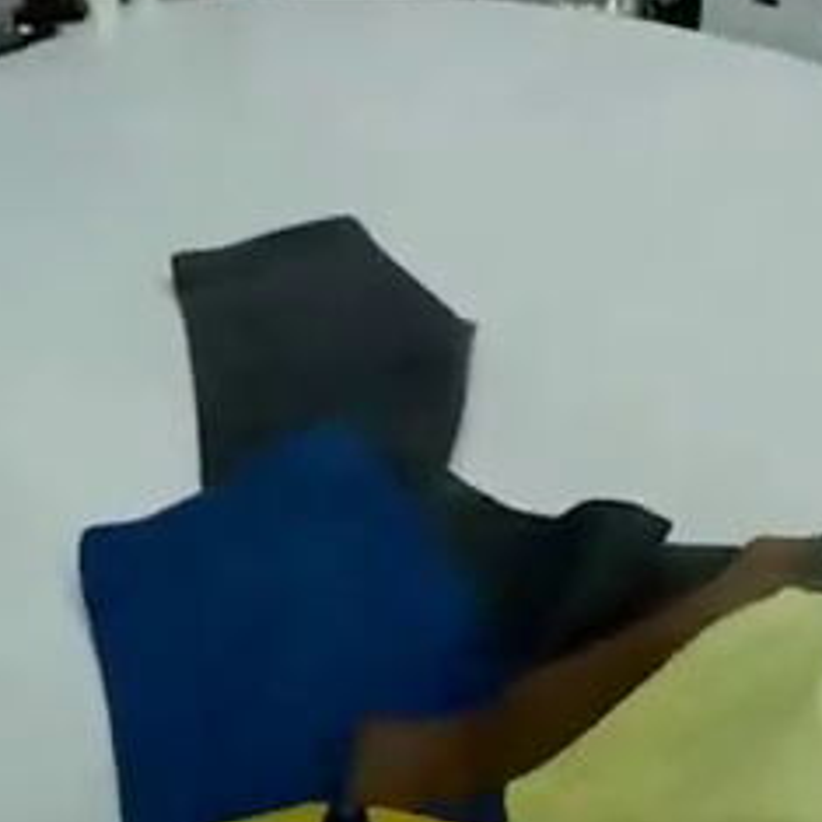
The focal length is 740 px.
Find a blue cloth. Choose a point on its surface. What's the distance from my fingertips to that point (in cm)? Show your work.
Where the fingertips would meet: pixel (411, 790), depth: about 12.8 cm
Blue cloth: pixel (288, 606), depth: about 17.7 cm
Forward = object depth - fingertip depth = 17.7 - 12.8 = 4.9 cm
Right of the fingertips: about -2.6 cm
Down from the fingertips: about -2.7 cm
Distance = sqrt(forward^2 + right^2 + down^2) = sqrt(4.9^2 + (-2.6)^2 + (-2.7)^2) = 6.2 cm
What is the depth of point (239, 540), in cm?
19.5
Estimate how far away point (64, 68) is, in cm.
82.0
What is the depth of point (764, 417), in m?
0.219
